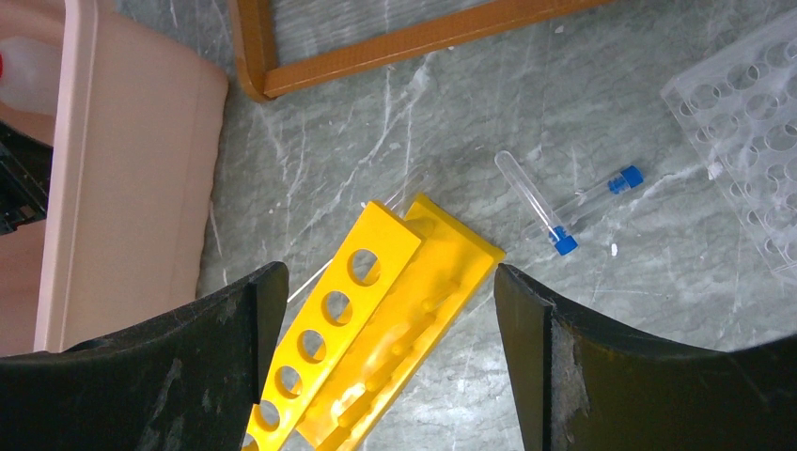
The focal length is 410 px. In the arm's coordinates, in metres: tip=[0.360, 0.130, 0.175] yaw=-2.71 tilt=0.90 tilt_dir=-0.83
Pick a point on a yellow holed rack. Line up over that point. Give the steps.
Yellow holed rack: at (435, 258)
Spot straight below the gripper: (475, 244)
Offset right in the image ≈ -0.029 m
Offset up in the image ≈ -0.011 m
Image right, in the arm's axes = (cos(yaw), sin(yaw)) = (cos(-2.71), sin(-2.71)) = (-0.908, -0.418)
Image up, in the arm's axes = (-sin(yaw), cos(yaw)) = (0.418, -0.908)
Move = offset right × image right + offset up × image up = -0.029 × (-0.908, -0.418) + (-0.011) × (0.418, -0.908) = (0.022, 0.022) m
Goal = tip + move = (0.360, 0.130) + (0.022, 0.022) = (0.382, 0.152) m
Distance to move = √(0.022² + 0.022²) = 0.031 m
Lined up before moving (within 0.02 m)? 0.031 ≥ 0.02, so no
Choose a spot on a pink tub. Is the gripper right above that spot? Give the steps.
Pink tub: at (131, 133)
Spot straight below the gripper: (475, 244)
Offset right in the image ≈ -0.224 m
Offset up in the image ≈ 0.079 m
Image right, in the arm's axes = (cos(yaw), sin(yaw)) = (cos(-2.71), sin(-2.71)) = (-0.908, -0.418)
Image up, in the arm's axes = (-sin(yaw), cos(yaw)) = (0.418, -0.908)
Move = offset right × image right + offset up × image up = -0.224 × (-0.908, -0.418) + 0.079 × (0.418, -0.908) = (0.236, 0.022) m
Goal = tip + move = (0.360, 0.130) + (0.236, 0.022) = (0.596, 0.152) m
Distance to move = √(0.236² + 0.022²) = 0.237 m
Lined up (within 0.02 m)? 0.237 ≥ 0.02, so no
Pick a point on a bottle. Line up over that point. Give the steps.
Bottle: at (28, 56)
Spot straight below the gripper: (475, 244)
Offset right in the image ≈ -0.336 m
Offset up in the image ≈ 0.147 m
Image right, in the arm's axes = (cos(yaw), sin(yaw)) = (cos(-2.71), sin(-2.71)) = (-0.908, -0.418)
Image up, in the arm's axes = (-sin(yaw), cos(yaw)) = (0.418, -0.908)
Move = offset right × image right + offset up × image up = -0.336 × (-0.908, -0.418) + 0.147 × (0.418, -0.908) = (0.367, 0.007) m
Goal = tip + move = (0.360, 0.130) + (0.367, 0.007) = (0.727, 0.137) m
Distance to move = √(0.367² + 0.007²) = 0.367 m
Lined up before moving (within 0.02 m)? 0.367 ≥ 0.02, so no
